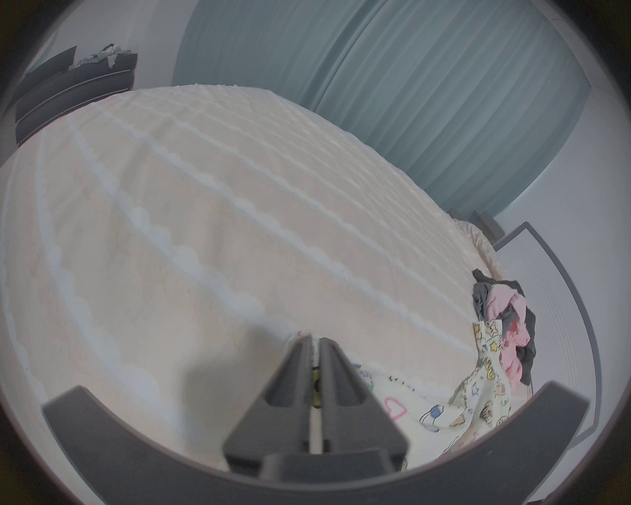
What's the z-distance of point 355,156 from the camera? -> about 0.492 m
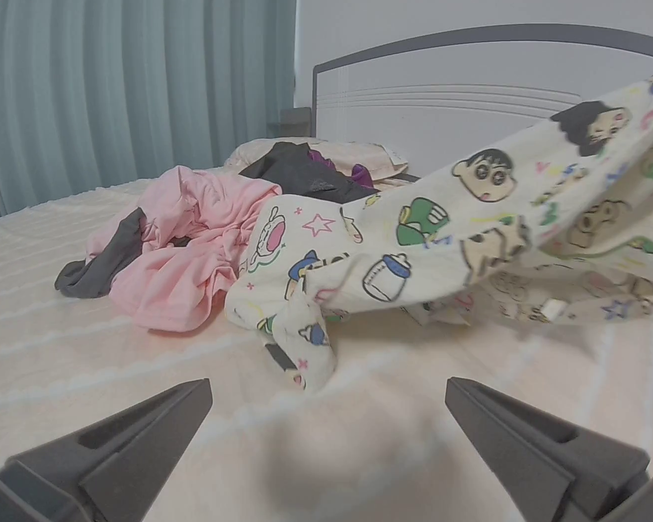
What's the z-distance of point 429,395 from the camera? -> about 0.179 m
